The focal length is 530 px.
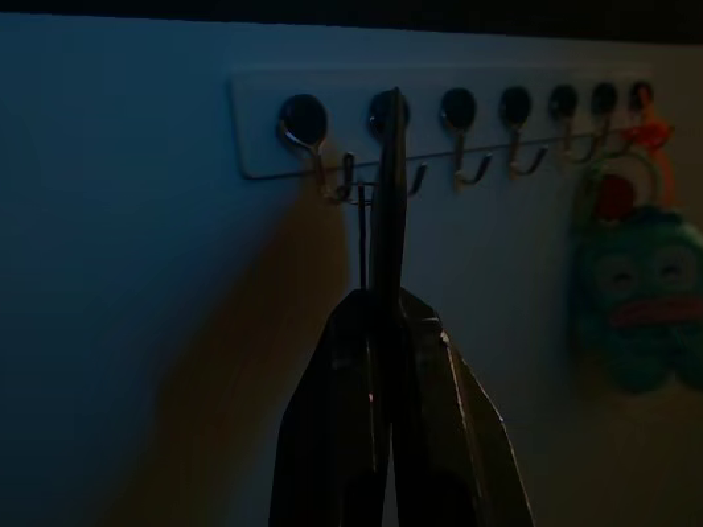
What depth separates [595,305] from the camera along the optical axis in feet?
1.034

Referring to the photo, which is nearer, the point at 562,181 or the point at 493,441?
the point at 493,441

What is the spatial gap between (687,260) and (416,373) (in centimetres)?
28.0

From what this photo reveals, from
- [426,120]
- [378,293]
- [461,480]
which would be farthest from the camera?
[426,120]

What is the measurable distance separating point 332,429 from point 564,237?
278mm

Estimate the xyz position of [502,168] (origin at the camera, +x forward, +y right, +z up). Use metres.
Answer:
(0.269, 0.076, 0.048)

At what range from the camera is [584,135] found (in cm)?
31.0

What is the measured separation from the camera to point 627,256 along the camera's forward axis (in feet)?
0.994

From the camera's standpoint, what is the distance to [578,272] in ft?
1.054

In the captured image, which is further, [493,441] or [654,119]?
[654,119]

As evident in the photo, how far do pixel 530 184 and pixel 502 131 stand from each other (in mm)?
39

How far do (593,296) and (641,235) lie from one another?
0.043 m

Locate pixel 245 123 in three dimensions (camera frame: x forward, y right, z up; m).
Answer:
(0.179, -0.036, 0.048)

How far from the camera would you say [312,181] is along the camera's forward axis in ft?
0.644

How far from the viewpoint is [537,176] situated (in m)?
0.290

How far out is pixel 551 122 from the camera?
0.290 metres

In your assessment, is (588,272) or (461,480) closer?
(461,480)

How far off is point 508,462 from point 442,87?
0.642ft

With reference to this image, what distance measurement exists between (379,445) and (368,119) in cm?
16.1

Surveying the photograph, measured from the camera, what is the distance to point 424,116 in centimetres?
22.9

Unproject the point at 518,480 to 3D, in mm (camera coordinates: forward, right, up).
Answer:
(69, 21, -28)

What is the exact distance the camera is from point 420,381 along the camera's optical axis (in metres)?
0.078

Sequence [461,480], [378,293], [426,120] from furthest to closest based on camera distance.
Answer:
[426,120] → [378,293] → [461,480]
